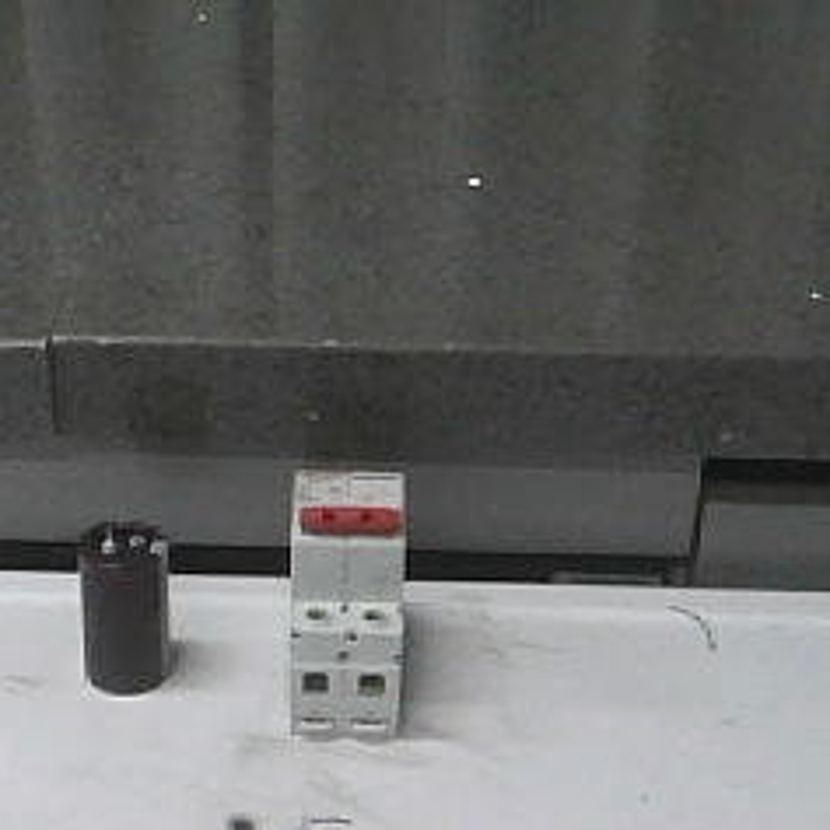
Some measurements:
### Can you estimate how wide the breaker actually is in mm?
34

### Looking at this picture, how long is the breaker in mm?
83

